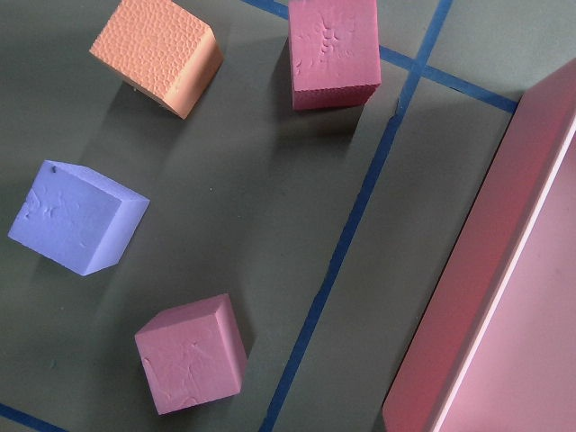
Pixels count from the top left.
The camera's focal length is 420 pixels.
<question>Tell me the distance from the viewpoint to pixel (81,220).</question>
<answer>28.4 centimetres.</answer>
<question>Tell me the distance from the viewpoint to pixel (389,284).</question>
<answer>34.2 centimetres.</answer>
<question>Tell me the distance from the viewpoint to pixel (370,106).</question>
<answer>33.8 centimetres.</answer>
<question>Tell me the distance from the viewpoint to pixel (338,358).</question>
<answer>34.4 centimetres.</answer>
